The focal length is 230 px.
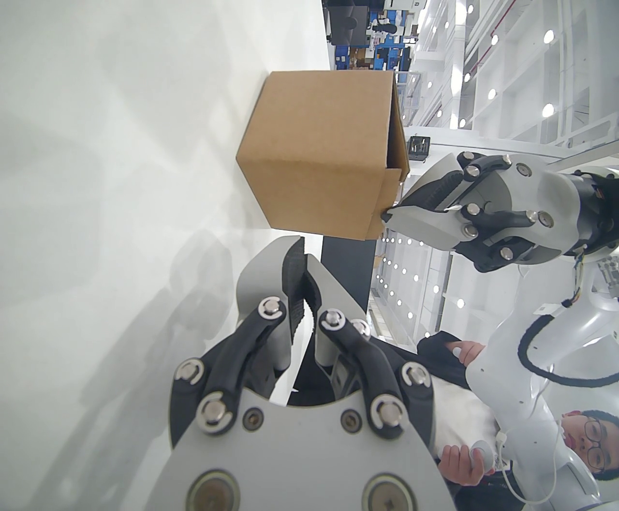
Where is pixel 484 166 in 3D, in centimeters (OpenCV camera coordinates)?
(12.0, -6.1, 14.7)

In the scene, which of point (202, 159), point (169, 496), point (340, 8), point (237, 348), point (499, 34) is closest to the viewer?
point (169, 496)

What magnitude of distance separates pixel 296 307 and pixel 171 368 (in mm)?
57

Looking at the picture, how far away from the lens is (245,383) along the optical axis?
0.068 meters

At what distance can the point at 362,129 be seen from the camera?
12.6 cm

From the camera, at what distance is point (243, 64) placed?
0.123 meters

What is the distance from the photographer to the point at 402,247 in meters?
6.063

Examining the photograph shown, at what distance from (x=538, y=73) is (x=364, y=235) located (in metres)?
5.980

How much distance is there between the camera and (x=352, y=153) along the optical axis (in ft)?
0.396

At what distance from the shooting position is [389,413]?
0.056 m

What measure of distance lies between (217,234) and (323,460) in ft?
0.329

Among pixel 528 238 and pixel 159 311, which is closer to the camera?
pixel 159 311

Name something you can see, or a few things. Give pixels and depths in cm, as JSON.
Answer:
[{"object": "carton", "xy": [319, 159], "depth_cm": 12.1}]

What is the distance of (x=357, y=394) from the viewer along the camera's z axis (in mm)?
64

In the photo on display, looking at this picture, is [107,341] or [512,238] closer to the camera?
[107,341]

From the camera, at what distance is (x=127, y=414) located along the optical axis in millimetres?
70

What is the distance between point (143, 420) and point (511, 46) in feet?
22.129

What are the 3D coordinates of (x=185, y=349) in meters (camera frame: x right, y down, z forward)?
(-0.051, 0.039, 0.099)
